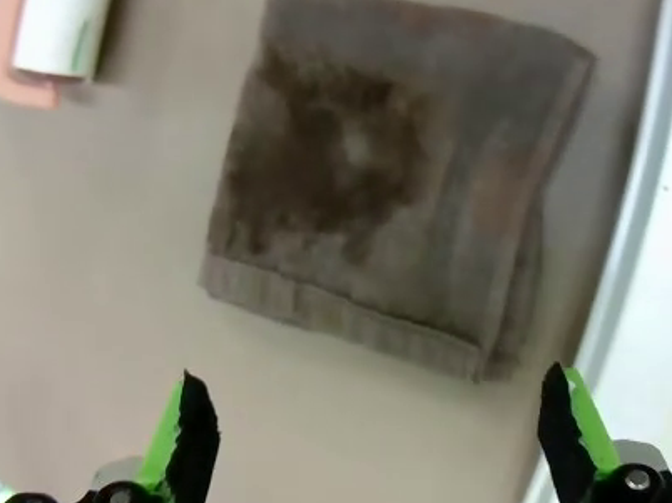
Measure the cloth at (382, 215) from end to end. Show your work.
Physical span ≈ 15.6 cm
Edges: (353, 340), (433, 7)
Span in the image = √((433 - 353)² + (340 - 7)²) = 342 px
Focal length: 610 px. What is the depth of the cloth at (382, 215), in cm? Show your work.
Distance from the camera = focal length × physical span / span in the image = 610 × 15.6 / 342 = 27.8 cm
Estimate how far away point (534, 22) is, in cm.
25.9
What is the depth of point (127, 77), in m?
0.325
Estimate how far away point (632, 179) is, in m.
0.225
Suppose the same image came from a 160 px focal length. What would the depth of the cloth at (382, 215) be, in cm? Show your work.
Distance from the camera = focal length × physical span / span in the image = 160 × 15.6 / 342 = 7.3 cm
